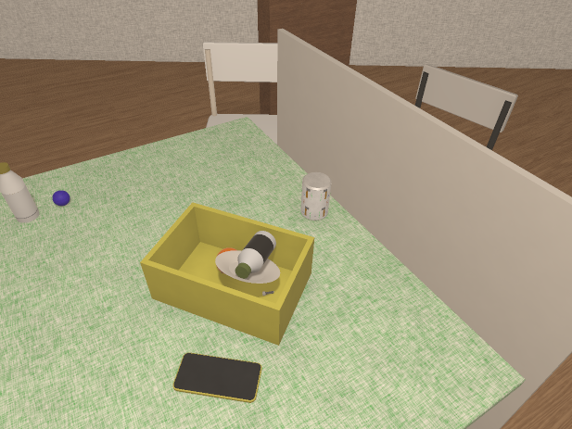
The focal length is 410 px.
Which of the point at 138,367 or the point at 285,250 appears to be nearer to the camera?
the point at 138,367

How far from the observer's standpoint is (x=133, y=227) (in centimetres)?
106.7

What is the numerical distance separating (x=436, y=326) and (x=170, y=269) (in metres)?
0.559

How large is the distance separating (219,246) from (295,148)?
0.659m

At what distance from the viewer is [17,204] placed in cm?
103.1

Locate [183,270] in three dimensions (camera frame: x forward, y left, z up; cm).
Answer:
(96.2, 24.0, -13.0)

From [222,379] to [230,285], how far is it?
0.723 ft

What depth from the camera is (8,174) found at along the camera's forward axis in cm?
99.2

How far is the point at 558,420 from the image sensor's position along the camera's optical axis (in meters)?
1.555

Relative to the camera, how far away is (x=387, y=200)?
118.0cm

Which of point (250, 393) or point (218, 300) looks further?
point (218, 300)

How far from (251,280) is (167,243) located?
0.665 ft

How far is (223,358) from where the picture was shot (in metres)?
0.796

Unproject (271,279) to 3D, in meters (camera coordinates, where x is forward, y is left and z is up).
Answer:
(0.851, 0.031, -0.134)

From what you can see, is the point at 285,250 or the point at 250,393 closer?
the point at 250,393

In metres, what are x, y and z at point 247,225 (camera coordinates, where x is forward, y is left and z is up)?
(0.924, 0.085, -0.025)

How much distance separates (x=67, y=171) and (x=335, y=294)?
2.893ft

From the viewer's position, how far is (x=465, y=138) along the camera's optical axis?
0.889 m

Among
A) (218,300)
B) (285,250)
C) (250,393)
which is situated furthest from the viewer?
(285,250)

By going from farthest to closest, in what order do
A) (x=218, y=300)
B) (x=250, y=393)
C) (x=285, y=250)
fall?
1. (x=285, y=250)
2. (x=218, y=300)
3. (x=250, y=393)

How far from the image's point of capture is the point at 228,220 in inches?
36.95

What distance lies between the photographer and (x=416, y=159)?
1.023 m

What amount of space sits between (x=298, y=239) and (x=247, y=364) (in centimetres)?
27.3
